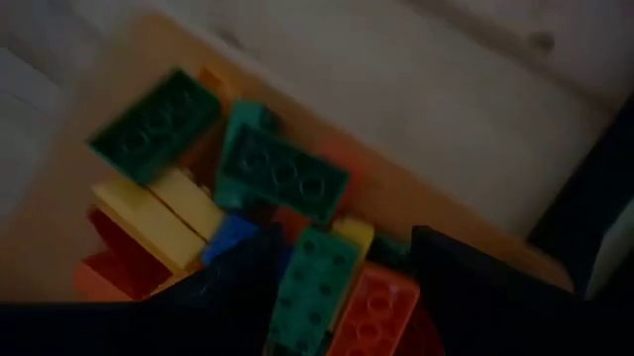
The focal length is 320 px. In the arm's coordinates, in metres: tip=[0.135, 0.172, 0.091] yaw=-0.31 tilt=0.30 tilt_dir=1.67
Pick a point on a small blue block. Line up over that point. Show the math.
Small blue block: at (236, 230)
Going straight down, the gripper lands at: (355, 193)
Gap right in the picture: about -0.064 m
Gap up in the picture: about -0.015 m
Picture right, in the arm's axes = (cos(yaw), sin(yaw)) = (cos(-0.31), sin(-0.31)) = (0.952, -0.305)
Picture up, in the arm's axes = (-sin(yaw), cos(yaw)) = (0.305, 0.952)
Move = gap right * picture right + gap up * picture up = -0.064 * (0.952, -0.305) + (-0.015) * (0.305, 0.952) = (-0.066, 0.005) m
New position = tip + move = (0.135, 0.172) + (-0.066, 0.005) = (0.069, 0.177) m
Distance to move = sqrt((-0.066)^2 + 0.005^2) = 0.066 m
Lined up before the move (within 0.02 m)? 0.066 >= 0.02, so no
